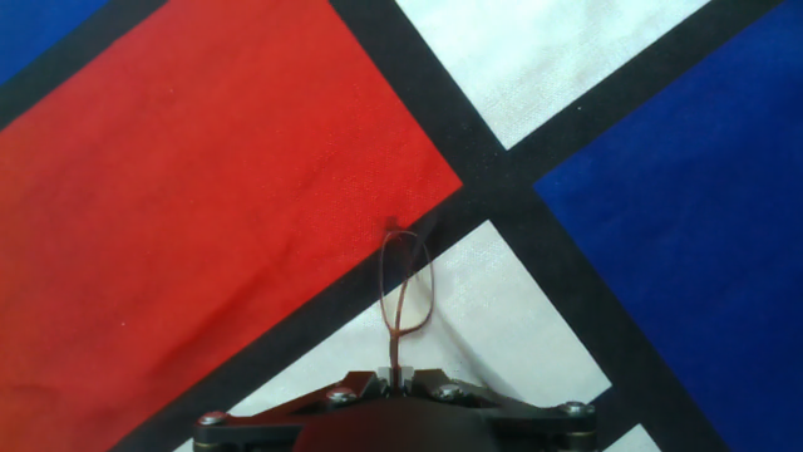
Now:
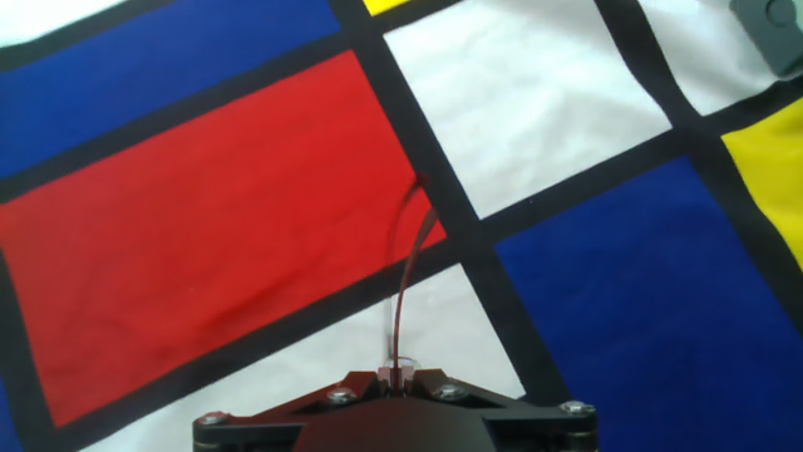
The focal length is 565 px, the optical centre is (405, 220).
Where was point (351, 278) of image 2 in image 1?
[339, 268]
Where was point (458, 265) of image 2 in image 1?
[486, 223]
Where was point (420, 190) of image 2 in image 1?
[412, 122]
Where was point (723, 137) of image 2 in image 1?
out of view
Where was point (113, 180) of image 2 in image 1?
out of view
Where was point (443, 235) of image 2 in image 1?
[457, 183]
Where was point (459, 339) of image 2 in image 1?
[506, 328]
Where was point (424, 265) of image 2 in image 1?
[438, 233]
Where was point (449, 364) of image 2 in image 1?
[498, 365]
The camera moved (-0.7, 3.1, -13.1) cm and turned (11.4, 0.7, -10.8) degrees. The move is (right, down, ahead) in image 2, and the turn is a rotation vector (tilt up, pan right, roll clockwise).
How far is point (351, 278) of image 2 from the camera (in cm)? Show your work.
Same point in image 1: (339, 268)
Lens distortion: small
Corrected for the turn = (339, 268) rotated by (-11.4, -0.7, 10.8) degrees = (311, 370)
Shift in y = 370 - 278 = 92 px
Pixels from centre = 370 - 220 = 150 px
Depth = (focal length * move down - pixels from centre * move ahead) / shift = (565 * 3.1 - 150 * (-13.1)) / 92 = (1751.5 - (-1965)) / 92 = 3716.5 / 92 = 40.4 cm
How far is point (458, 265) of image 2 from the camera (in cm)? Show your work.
Same point in image 1: (486, 223)
Lens distortion: small
Corrected for the turn = (486, 223) rotated by (-11.4, -0.7, 10.8) degrees = (468, 351)
Shift in y = 351 - 265 = 86 px
Pixels from centre = 351 - 220 = 131 px
Depth = (focal length * move down - pixels from centre * move ahead) / shift = (565 * 3.1 - 131 * (-13.1)) / 86 = (1751.5 - (-1716.1)) / 86 = 3467.6 / 86 = 40.3 cm
